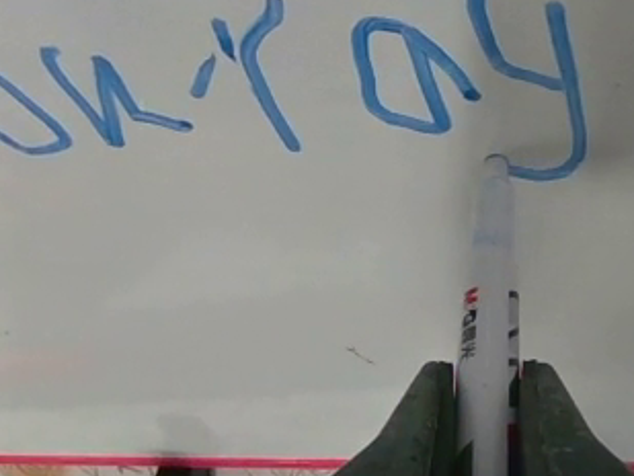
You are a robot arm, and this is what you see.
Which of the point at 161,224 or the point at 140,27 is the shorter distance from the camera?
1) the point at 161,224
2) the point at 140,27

2

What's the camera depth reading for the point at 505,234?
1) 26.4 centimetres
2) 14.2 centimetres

2

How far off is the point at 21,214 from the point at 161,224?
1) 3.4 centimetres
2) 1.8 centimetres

1

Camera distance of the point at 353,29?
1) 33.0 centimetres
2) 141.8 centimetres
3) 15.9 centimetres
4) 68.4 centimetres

3

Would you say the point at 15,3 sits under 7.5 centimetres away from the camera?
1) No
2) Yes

1

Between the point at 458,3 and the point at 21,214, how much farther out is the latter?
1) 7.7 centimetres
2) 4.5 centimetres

1

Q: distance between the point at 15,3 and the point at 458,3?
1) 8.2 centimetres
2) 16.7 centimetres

1

